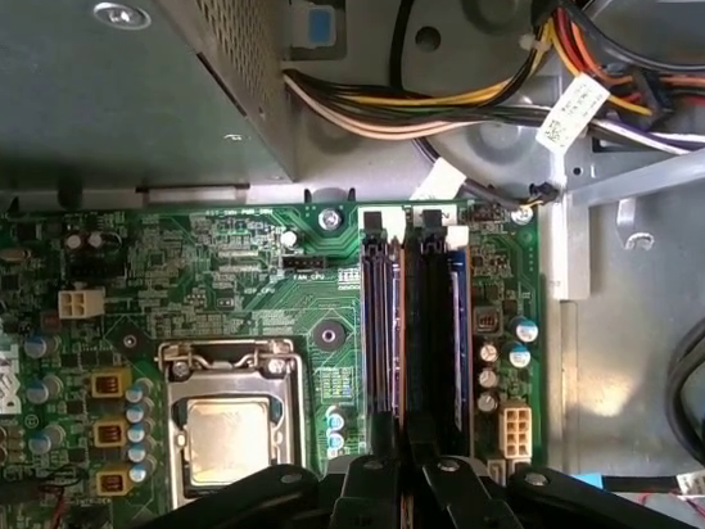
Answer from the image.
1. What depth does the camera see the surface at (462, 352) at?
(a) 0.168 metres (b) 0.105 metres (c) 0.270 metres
(a)
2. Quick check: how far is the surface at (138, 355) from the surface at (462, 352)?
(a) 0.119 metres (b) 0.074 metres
(a)
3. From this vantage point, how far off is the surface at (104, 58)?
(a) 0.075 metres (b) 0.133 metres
(a)
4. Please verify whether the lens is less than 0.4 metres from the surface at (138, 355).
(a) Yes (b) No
(a)
